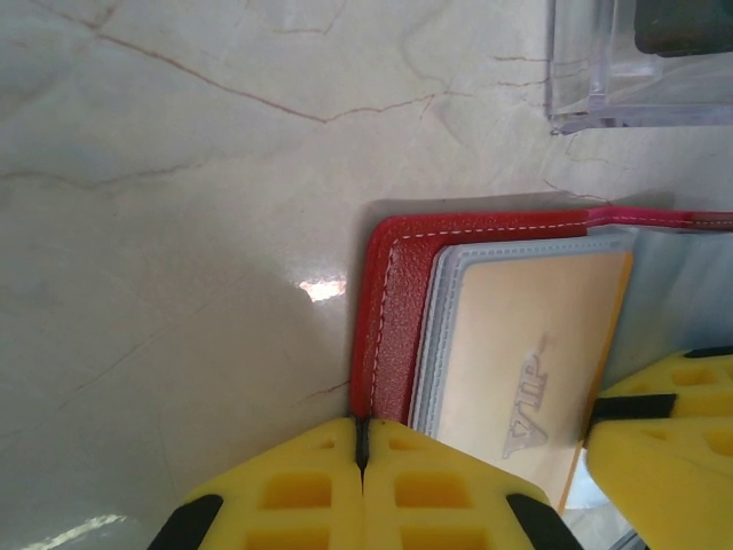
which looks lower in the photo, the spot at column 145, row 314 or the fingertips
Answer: In the photo, the fingertips appear lower than the spot at column 145, row 314.
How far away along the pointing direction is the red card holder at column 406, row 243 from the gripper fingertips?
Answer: About 0.3 inches along the axis.
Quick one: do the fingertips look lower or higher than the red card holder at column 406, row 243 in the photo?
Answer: The fingertips are lower in the photo.
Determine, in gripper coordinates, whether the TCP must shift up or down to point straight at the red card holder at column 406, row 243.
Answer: Go up.
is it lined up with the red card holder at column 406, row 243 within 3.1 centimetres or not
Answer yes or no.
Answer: no
